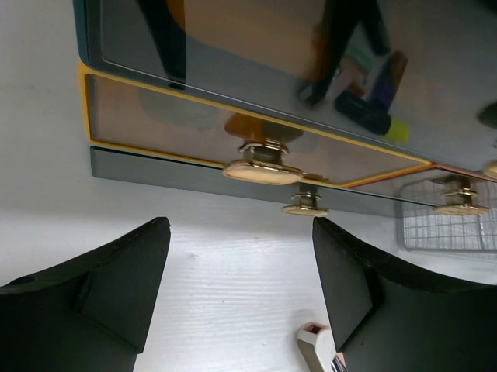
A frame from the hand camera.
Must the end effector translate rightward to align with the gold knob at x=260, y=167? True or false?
True
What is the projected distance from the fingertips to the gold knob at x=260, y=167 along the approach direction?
14 millimetres
